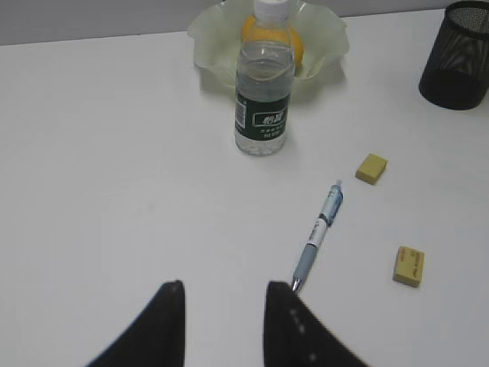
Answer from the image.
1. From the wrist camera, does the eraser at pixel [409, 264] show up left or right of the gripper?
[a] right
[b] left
a
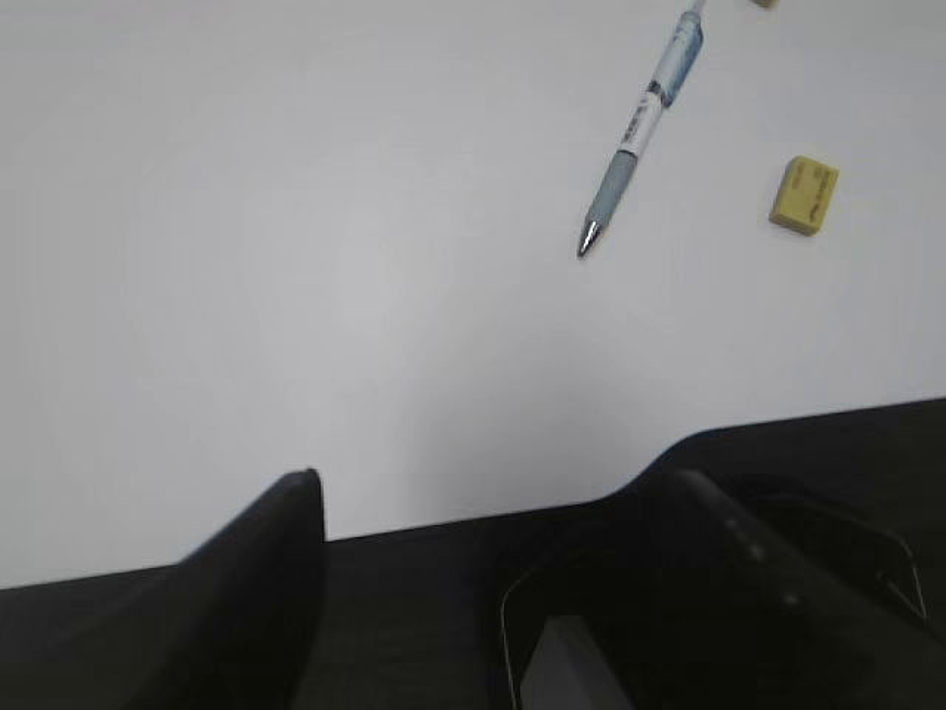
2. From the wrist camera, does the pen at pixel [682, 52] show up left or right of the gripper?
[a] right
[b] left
a
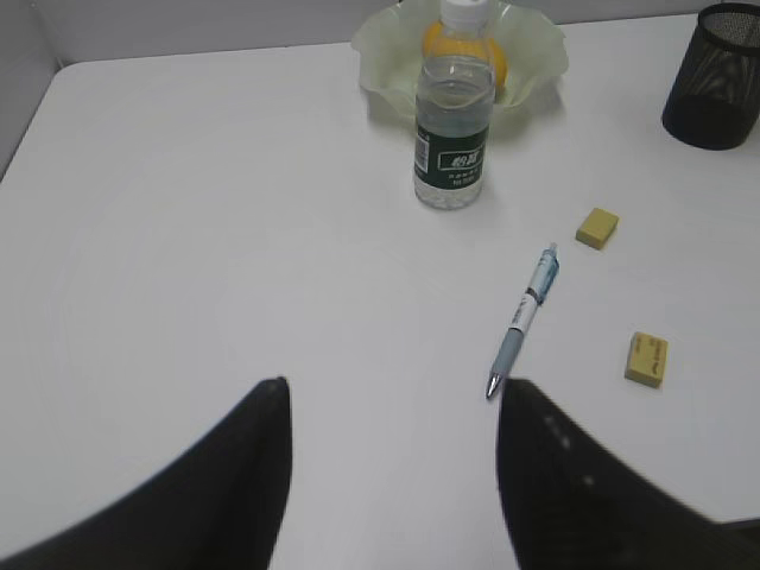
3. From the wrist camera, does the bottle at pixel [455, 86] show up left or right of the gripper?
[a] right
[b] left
a
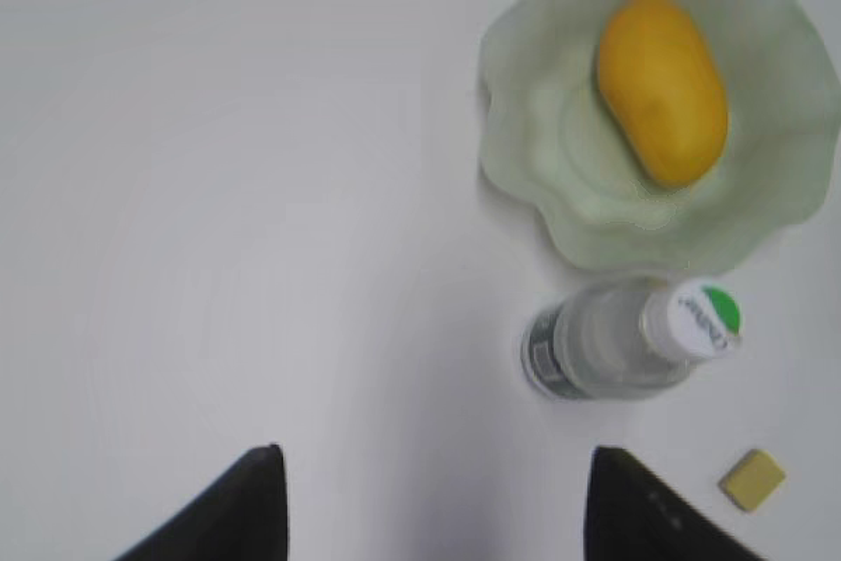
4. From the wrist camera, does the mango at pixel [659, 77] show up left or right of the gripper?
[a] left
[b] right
b
